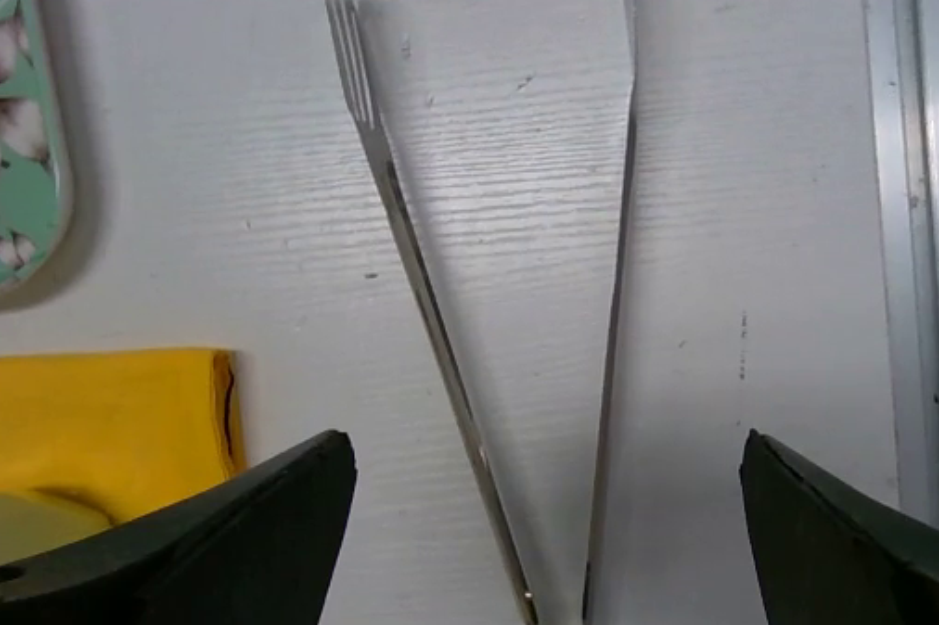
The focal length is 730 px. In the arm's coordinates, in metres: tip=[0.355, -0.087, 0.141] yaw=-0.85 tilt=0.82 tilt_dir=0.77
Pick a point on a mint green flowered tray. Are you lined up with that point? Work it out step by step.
Mint green flowered tray: at (26, 171)
Going straight down, the gripper lands at: (579, 390)
Offset right in the picture ≈ -0.211 m
Offset up in the picture ≈ 0.081 m
Picture right, in the arm's axes = (cos(yaw), sin(yaw)) = (cos(-0.85), sin(-0.85)) = (0.660, -0.751)
Picture up, in the arm's axes = (-sin(yaw), cos(yaw)) = (0.751, 0.660)
Move = offset right * picture right + offset up * picture up = -0.211 * (0.660, -0.751) + 0.081 * (0.751, 0.660) = (-0.078, 0.212) m
Target = tip + move = (0.355, -0.087) + (-0.078, 0.212) = (0.277, 0.125) m
Distance to move = sqrt((-0.078)^2 + 0.212^2) = 0.226 m
Lined up (within 0.02 m)? 0.226 >= 0.02, so no
